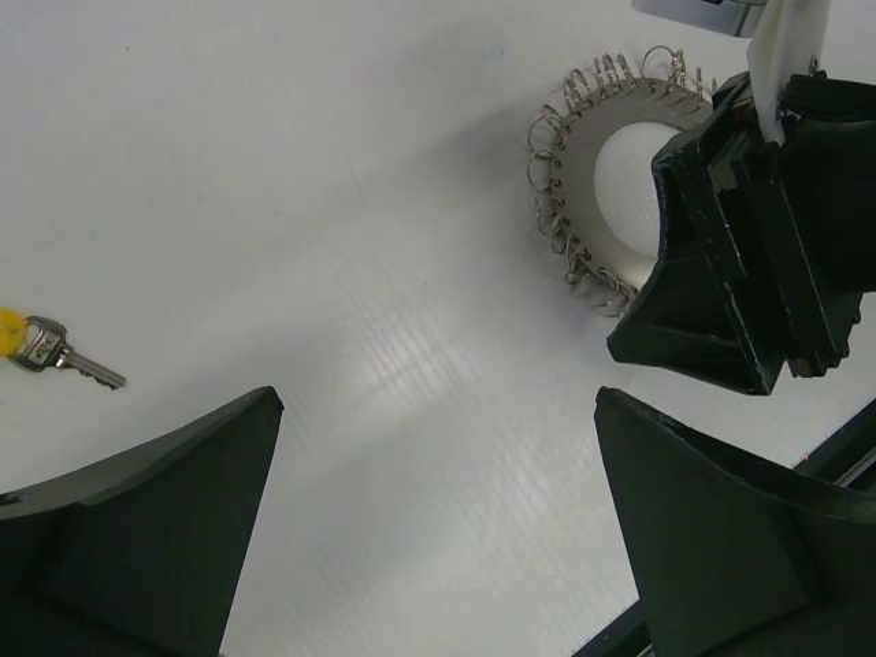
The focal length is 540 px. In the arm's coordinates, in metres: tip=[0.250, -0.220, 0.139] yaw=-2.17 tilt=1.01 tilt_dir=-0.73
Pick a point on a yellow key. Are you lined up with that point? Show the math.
Yellow key: pixel (14, 327)
Spot straight below the gripper: (389, 398)
Gap right in the image ≈ -0.171 m
Gap up in the image ≈ 0.032 m
Image right, in the arm's axes = (cos(yaw), sin(yaw)) = (cos(-2.17), sin(-2.17)) = (-0.564, -0.826)
Image up, in the arm's axes = (-sin(yaw), cos(yaw)) = (0.826, -0.564)
Move = gap right × image right + gap up × image up = -0.171 × (-0.564, -0.826) + 0.032 × (0.826, -0.564) = (0.123, 0.123) m
Target = tip + move = (0.250, -0.220) + (0.123, 0.123) = (0.373, -0.097) m
Length of the move = √(0.123² + 0.123²) = 0.174 m
Lined up (within 0.02 m)? 0.174 ≥ 0.02, so no
